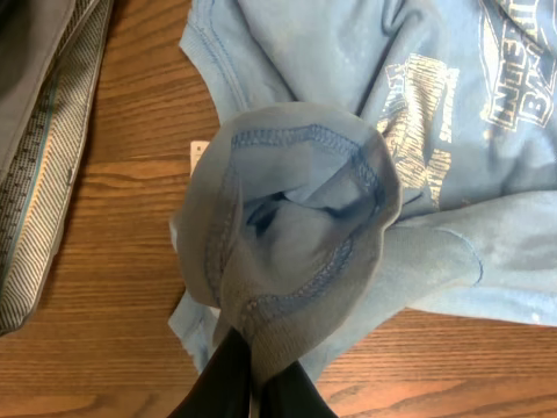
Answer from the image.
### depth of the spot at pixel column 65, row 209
approximately 22.4 centimetres

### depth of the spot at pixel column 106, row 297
approximately 25.1 centimetres

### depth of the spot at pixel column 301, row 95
approximately 23.2 centimetres

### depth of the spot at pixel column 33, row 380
approximately 25.8 centimetres

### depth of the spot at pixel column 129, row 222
approximately 24.4 centimetres

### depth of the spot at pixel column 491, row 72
approximately 23.0 centimetres

